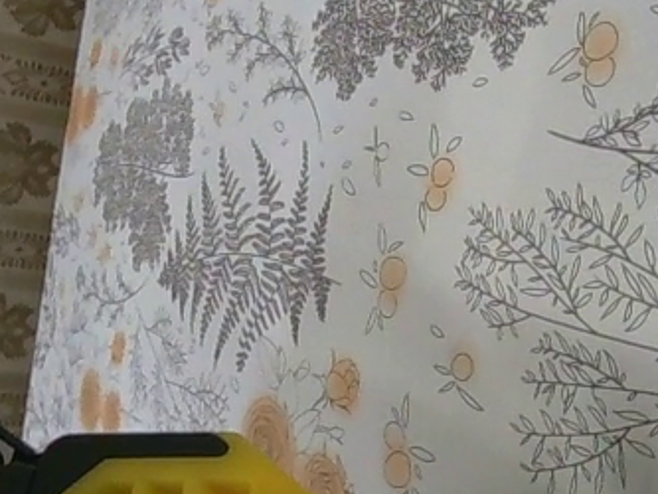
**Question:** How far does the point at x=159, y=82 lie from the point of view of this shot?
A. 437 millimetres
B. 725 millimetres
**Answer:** A

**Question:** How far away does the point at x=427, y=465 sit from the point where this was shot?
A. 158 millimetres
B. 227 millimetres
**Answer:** B

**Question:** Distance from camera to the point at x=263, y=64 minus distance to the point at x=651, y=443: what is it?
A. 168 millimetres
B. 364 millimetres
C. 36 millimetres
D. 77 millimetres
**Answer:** A

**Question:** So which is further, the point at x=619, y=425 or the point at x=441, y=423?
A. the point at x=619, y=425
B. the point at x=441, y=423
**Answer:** B

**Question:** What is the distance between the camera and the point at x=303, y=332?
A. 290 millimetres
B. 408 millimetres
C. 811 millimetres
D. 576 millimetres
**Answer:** A

